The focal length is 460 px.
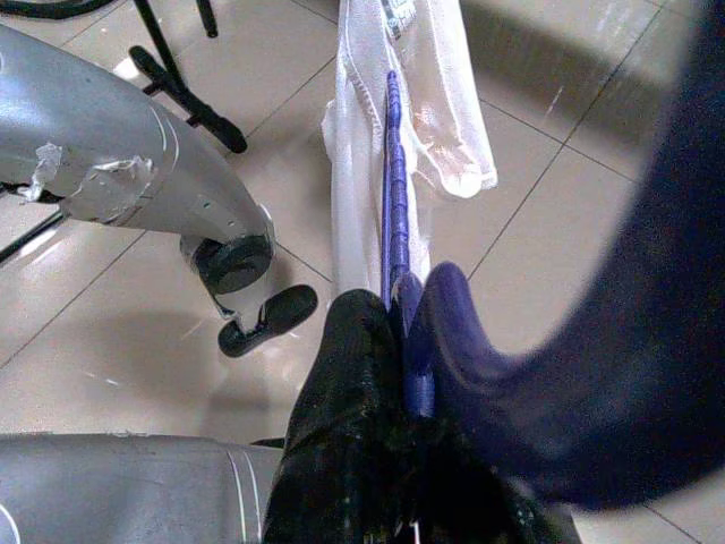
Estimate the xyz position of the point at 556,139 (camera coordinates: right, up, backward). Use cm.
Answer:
(40.4, 26.4, -94.0)

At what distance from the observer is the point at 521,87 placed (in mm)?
1002

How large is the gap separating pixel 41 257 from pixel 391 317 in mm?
1043

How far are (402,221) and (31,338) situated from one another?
0.952 meters

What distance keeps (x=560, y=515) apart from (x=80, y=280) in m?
0.999

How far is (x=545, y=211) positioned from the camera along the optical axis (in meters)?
0.876

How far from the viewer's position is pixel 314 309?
823mm

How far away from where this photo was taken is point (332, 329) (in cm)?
7.9

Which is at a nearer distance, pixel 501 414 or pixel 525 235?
pixel 501 414

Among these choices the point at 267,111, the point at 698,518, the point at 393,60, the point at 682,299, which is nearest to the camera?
the point at 682,299

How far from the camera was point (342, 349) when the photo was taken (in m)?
0.071

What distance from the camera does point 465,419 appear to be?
0.068m

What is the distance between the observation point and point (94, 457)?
0.203m

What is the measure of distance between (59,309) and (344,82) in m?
0.892

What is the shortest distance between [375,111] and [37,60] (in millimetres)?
215

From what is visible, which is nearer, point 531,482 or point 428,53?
point 531,482

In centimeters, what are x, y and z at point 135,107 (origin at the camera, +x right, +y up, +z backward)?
(-15.5, 10.8, -30.6)

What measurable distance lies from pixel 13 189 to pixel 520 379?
326 mm

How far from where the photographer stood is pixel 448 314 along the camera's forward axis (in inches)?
2.70

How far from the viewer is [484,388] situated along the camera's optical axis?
66 millimetres

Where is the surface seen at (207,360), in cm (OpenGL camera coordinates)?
(-27.1, -16.5, -78.9)

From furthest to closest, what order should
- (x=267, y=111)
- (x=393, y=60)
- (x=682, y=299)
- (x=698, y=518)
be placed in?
(x=267, y=111) > (x=698, y=518) > (x=393, y=60) > (x=682, y=299)

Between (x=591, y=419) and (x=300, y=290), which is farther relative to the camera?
(x=300, y=290)
